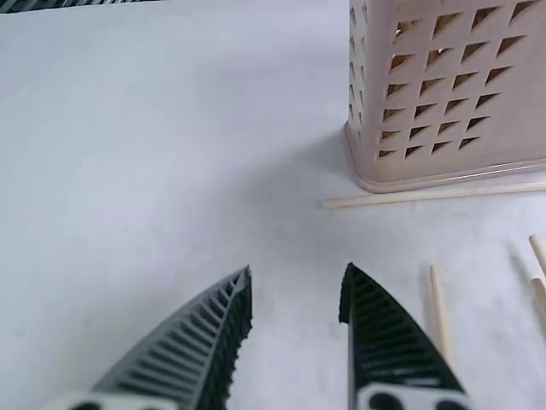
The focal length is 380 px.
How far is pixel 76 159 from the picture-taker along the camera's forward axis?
302mm

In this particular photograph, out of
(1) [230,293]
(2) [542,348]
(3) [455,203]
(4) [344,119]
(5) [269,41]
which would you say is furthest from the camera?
(5) [269,41]

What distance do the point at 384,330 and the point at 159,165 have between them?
0.228 meters

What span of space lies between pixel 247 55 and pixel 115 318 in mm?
241

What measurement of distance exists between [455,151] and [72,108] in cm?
30.9

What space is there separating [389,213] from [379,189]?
0.73 inches

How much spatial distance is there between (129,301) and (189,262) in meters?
0.041

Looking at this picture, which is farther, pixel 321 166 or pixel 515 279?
pixel 321 166

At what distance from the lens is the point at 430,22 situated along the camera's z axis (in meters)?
0.153

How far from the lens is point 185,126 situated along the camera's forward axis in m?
0.303

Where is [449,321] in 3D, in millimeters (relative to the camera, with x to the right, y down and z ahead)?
(87, 57, 192)

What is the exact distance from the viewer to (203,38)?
0.366 m

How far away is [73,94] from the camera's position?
351mm

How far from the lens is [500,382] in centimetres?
17.4

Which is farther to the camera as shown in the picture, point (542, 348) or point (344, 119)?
point (344, 119)

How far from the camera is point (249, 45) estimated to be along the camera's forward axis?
1.145 ft

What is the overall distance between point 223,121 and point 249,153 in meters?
0.041

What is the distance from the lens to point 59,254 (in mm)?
253

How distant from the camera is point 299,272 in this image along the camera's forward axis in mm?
220

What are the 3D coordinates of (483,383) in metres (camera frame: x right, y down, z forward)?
(0.095, 0.080, 0.175)

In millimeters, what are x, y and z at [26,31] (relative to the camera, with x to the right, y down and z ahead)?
(-279, -197, 432)

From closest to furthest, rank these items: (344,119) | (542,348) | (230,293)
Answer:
(230,293) → (542,348) → (344,119)
